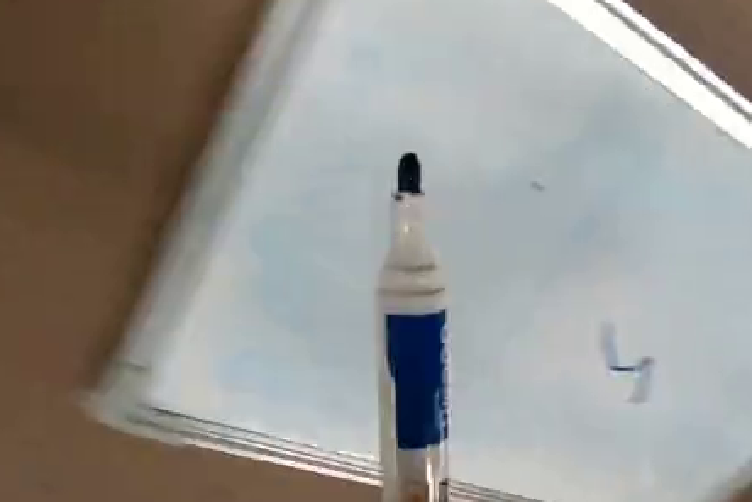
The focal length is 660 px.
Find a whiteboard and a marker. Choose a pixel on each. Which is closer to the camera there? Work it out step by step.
Whiteboard: pixel (627, 219), depth: about 33.1 cm
Marker: pixel (412, 397), depth: about 12.8 cm
Comparison: 12.8 < 33.1
Answer: marker
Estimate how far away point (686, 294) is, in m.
0.373
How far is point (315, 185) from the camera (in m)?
0.287
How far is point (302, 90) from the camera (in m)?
0.261
